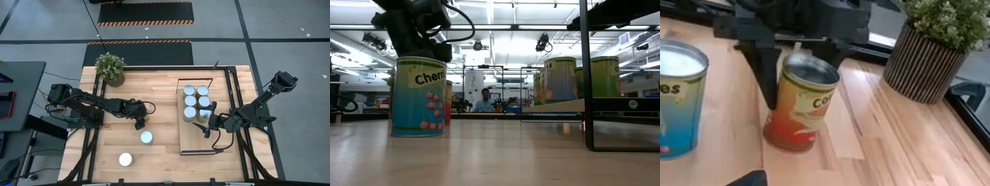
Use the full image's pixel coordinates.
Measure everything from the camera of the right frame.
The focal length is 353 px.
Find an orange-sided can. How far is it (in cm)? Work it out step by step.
Position in the image: (793, 104)
Opposite edges: (779, 148), (816, 58)
Size in the image = √((816 - 779)² + (148 - 58)²) = 97 px
Physical size ≈ 11.5 cm
Distance = focal length · physical size / size in the image = 353 · 11.5 / 97 = 41.9 cm
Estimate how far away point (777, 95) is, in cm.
40.0
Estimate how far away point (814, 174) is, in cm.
40.8
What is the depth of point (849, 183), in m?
0.417
